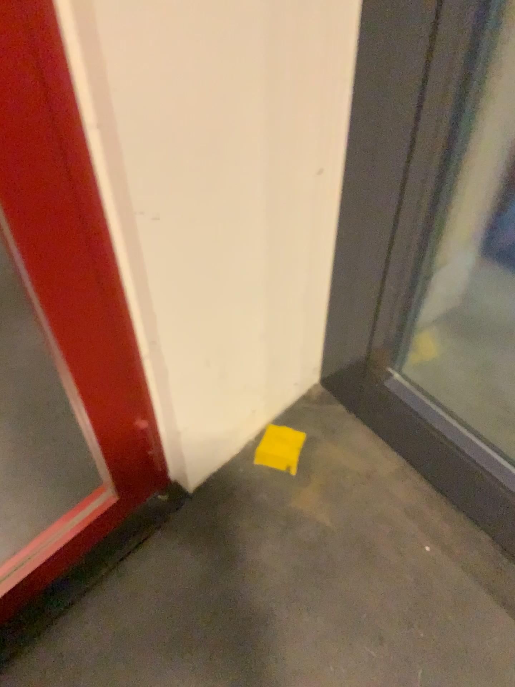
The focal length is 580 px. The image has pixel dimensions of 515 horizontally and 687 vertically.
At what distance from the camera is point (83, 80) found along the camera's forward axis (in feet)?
2.25

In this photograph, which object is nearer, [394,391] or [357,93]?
[357,93]

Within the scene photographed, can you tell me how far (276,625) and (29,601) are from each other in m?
0.51

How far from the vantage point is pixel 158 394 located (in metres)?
1.12

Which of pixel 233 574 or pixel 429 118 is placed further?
pixel 233 574

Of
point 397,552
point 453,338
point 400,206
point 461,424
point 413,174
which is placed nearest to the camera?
point 413,174

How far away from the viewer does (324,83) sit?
37.2 inches

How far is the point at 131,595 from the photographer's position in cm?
122

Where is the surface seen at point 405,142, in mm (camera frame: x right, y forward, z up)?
(247, 959, 322)

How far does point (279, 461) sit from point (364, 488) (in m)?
0.21

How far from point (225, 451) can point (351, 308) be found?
1.51ft

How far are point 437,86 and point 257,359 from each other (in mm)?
654

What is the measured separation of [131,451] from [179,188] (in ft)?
1.96

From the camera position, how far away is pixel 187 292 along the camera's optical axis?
3.19ft

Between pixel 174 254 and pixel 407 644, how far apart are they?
2.91 feet

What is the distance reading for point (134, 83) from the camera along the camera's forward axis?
68 centimetres

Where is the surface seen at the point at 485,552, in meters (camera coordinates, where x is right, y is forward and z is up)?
(0.51, 1.27, -0.48)

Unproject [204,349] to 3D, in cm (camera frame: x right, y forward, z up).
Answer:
(-10, 110, -2)

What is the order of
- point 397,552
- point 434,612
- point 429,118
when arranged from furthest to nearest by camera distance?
point 397,552 → point 434,612 → point 429,118

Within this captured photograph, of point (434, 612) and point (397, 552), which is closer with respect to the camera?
point (434, 612)

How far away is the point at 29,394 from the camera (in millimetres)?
1584

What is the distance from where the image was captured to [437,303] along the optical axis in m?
1.73

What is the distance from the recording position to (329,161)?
42.2 inches
